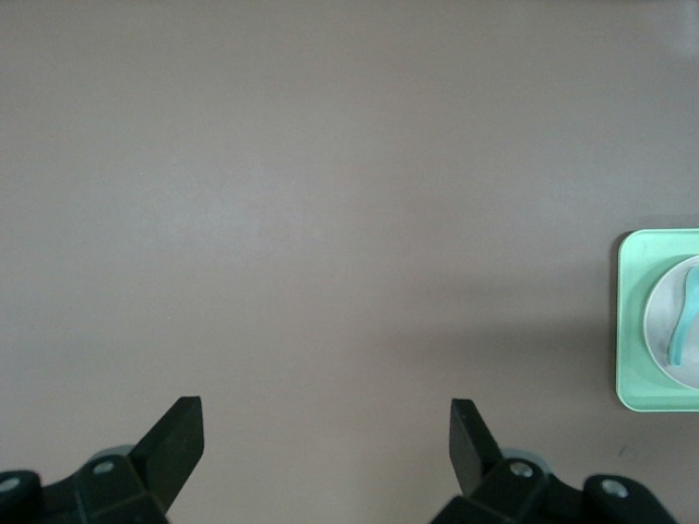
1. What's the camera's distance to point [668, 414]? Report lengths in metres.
From the viewpoint of this photo, point [668, 414] is 0.618 m away.
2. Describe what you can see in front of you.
A mostly bare, greyish surface fills the view. At the right edge is a mint green tray, partly cut off, holding a round white dish with a teal utensil-like object on it. Two black gripper fingers reach in from the bottom.
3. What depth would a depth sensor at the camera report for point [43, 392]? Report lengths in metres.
The camera sees point [43, 392] at a depth of 0.634 m.
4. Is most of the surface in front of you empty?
Yes, most of it is bare.
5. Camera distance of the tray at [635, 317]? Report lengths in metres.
The photo places the tray at [635, 317] at a depth of 0.610 m.
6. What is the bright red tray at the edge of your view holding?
The tray is mint green, not red, and it holds a white dish with a teal object on it.
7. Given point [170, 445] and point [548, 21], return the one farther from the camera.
Seen from the camera, of point [170, 445] and point [548, 21] the further one is point [548, 21].
